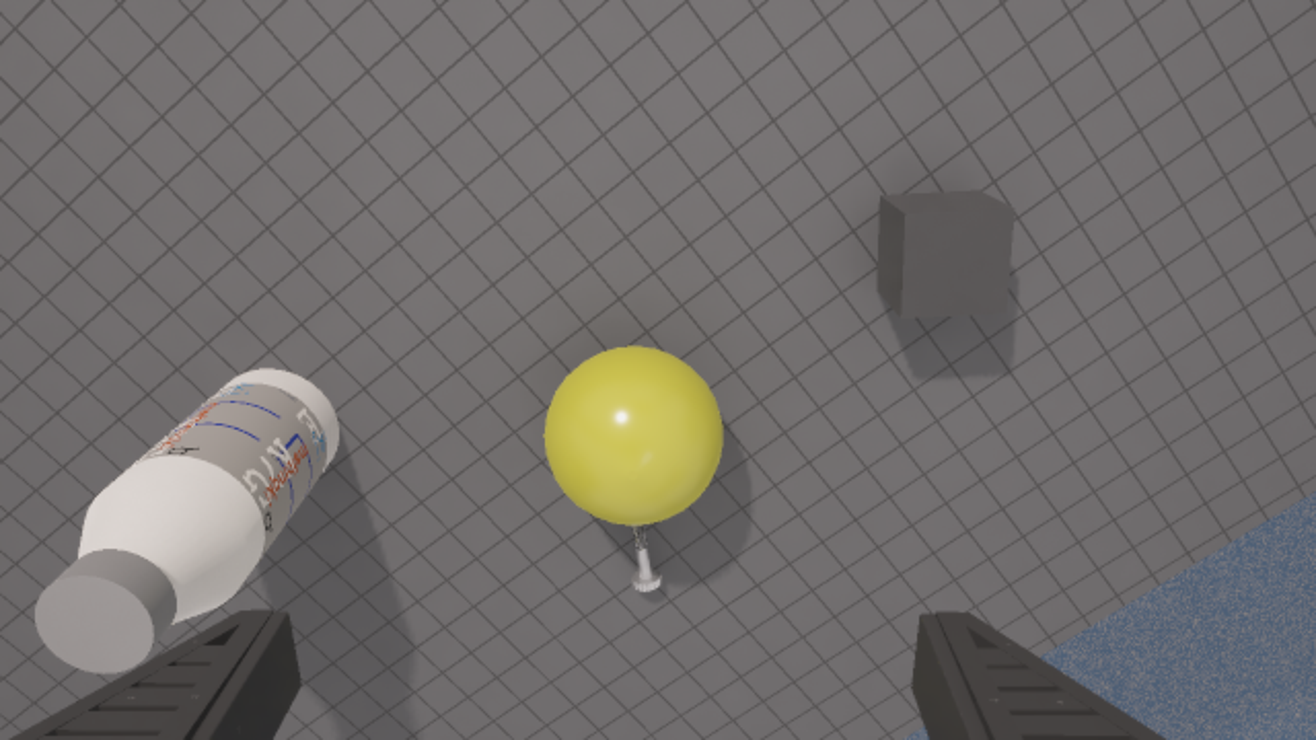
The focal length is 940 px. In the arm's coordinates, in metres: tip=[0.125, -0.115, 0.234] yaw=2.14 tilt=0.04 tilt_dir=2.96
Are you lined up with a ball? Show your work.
Ball: pixel (634, 436)
Spot straight below the gripper: (629, 279)
Error right in the picture ≈ 0.002 m
Error up in the picture ≈ -0.036 m
Picture right, in the arm's axes = (cos(yaw), sin(yaw)) = (cos(2.14), sin(2.14)) = (-0.539, 0.842)
Picture up, in the arm's axes = (-sin(yaw), cos(yaw)) = (-0.842, -0.539)
Move = error right * picture right + error up * picture up = 0.002 * (-0.539, 0.842) + (-0.036) * (-0.842, -0.539) = (0.029, 0.021) m
Target = tip + move = (0.125, -0.115) + (0.029, 0.021) = (0.154, -0.094) m
Length of the move = sqrt(0.029^2 + 0.021^2) = 0.036 m
Lined up (within 0.02 m)? 0.036 >= 0.02, so no
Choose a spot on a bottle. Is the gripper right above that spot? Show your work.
Bottle: pixel (188, 521)
Spot straight below the gripper: (629, 279)
Error right in the picture ≈ -0.124 m
Error up in the picture ≈ -0.044 m
Picture right, in the arm's axes = (cos(yaw), sin(yaw)) = (cos(2.14), sin(2.14)) = (-0.539, 0.842)
Picture up, in the arm's axes = (-sin(yaw), cos(yaw)) = (-0.842, -0.539)
Move = error right * picture right + error up * picture up = -0.124 * (-0.539, 0.842) + (-0.044) * (-0.842, -0.539) = (0.104, -0.081) m
Target = tip + move = (0.125, -0.115) + (0.104, -0.081) = (0.229, -0.196) m
Length of the move = sqrt(0.104^2 + (-0.081)^2) = 0.132 m
Lined up (within 0.02 m)? 0.132 >= 0.02, so no
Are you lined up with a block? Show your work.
Block: pixel (944, 253)
Spot straight below the gripper: (629, 279)
Error right in the picture ≈ 0.103 m
Error up in the picture ≈ 0.017 m
Picture right, in the arm's axes = (cos(yaw), sin(yaw)) = (cos(2.14), sin(2.14)) = (-0.539, 0.842)
Picture up, in the arm's axes = (-sin(yaw), cos(yaw)) = (-0.842, -0.539)
Move = error right * picture right + error up * picture up = 0.103 * (-0.539, 0.842) + 0.017 * (-0.842, -0.539) = (-0.070, 0.078) m
Target = tip + move = (0.125, -0.115) + (-0.070, 0.078) = (0.055, -0.037) m
Length of the move = sqrt((-0.070)^2 + 0.078^2) = 0.105 m
Lined up (within 0.02 m)? 0.105 >= 0.02, so no
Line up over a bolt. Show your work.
Bolt: pixel (644, 574)
Spot straight below the gripper: (629, 279)
Error right in the picture ≈ 0.004 m
Error up in the picture ≈ -0.119 m
Picture right, in the arm's axes = (cos(yaw), sin(yaw)) = (cos(2.14), sin(2.14)) = (-0.539, 0.842)
Picture up, in the arm's axes = (-sin(yaw), cos(yaw)) = (-0.842, -0.539)
Move = error right * picture right + error up * picture up = 0.004 * (-0.539, 0.842) + (-0.119) * (-0.842, -0.539) = (0.098, 0.068) m
Target = tip + move = (0.125, -0.115) + (0.098, 0.068) = (0.223, -0.047) m
Length of the move = sqrt(0.098^2 + 0.068^2) = 0.119 m
Lined up before the move (within 0.02 m)? 0.119 >= 0.02, so no
